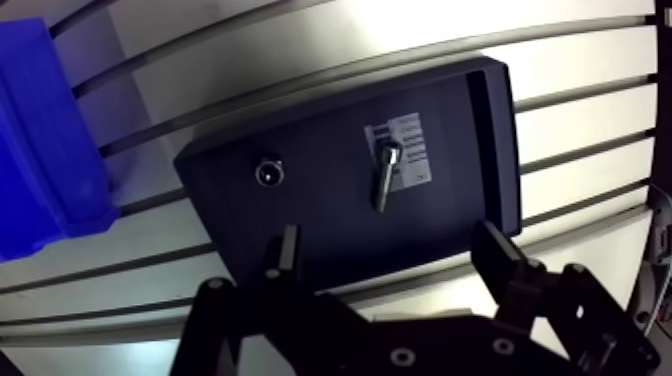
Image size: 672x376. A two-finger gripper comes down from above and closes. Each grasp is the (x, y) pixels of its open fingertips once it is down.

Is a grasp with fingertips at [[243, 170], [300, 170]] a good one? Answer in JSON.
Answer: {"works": true}

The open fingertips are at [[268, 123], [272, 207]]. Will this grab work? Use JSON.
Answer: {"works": false, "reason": "blocked"}

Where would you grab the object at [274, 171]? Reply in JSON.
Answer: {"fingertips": [[242, 159], [300, 175]]}

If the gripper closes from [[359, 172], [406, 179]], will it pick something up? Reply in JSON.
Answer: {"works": true}

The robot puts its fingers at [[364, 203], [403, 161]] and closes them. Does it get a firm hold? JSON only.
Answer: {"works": false, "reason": "slips"}

